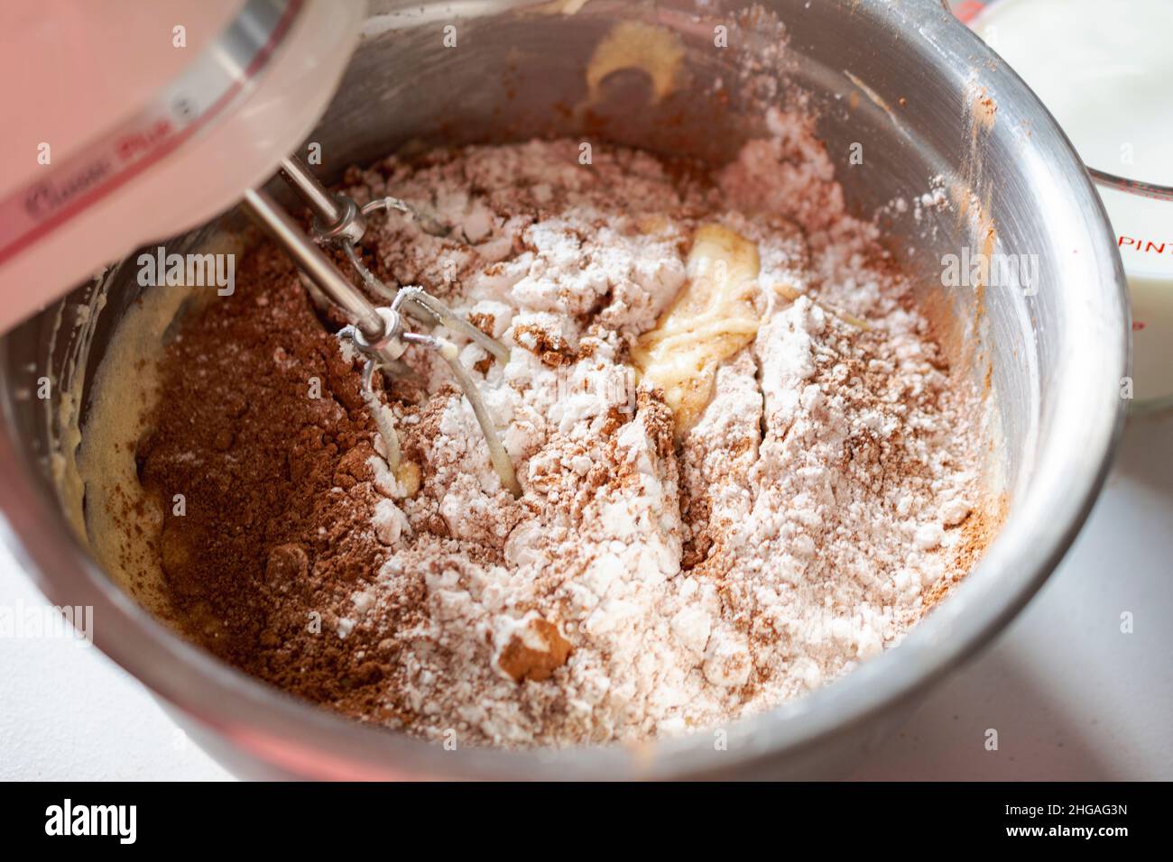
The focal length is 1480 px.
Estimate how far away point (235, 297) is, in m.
0.387
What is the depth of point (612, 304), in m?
0.371
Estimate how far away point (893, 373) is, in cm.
36.9
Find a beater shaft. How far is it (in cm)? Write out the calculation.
Pixel: (316, 264)
Edge pixels: (246, 191), (383, 335)
Apparent span = sqrt((383 - 246)**2 + (335 - 191)**2) = 199 px
Physical span ~ 4.3 cm
Distance from the camera = focal length * physical span / apparent span = 1480 * 4.3 / 199 = 32.0 cm
